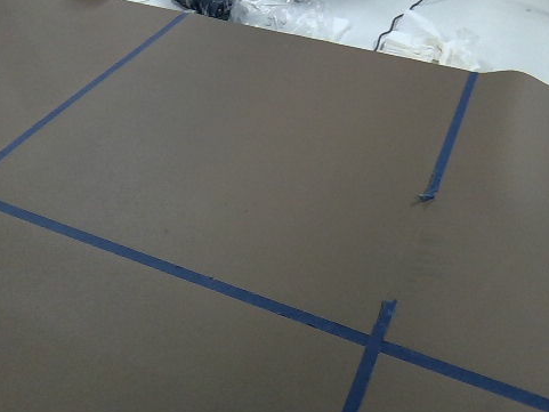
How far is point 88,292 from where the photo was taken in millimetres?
413

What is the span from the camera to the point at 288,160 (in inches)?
20.46

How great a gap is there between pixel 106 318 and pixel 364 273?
0.657ft

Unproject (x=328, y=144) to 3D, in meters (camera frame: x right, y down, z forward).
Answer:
(0.055, -0.063, 0.537)

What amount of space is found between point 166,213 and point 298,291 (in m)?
0.143

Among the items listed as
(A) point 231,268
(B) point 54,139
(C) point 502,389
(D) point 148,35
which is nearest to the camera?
(C) point 502,389

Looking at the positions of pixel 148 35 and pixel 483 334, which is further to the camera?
pixel 148 35

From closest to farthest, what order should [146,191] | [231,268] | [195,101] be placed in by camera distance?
[231,268] → [146,191] → [195,101]

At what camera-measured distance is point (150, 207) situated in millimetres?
478

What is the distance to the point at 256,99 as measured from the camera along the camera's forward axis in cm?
59.7

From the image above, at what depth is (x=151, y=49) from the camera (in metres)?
0.681

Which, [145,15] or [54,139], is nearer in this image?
[54,139]

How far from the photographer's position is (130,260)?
0.434 m

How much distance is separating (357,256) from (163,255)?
0.159m

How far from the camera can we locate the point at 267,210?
472mm

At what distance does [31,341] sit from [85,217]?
124mm

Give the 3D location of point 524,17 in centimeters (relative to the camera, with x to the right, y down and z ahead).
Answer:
(45.6, -34.4, 95.9)

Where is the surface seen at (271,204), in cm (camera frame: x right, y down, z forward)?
(-0.3, -0.1, 47.7)

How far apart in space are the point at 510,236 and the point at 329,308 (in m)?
0.173

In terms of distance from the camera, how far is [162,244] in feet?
1.464

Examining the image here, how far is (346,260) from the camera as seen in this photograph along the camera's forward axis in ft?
1.407

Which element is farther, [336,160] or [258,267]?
[336,160]

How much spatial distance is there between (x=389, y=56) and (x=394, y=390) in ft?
1.450
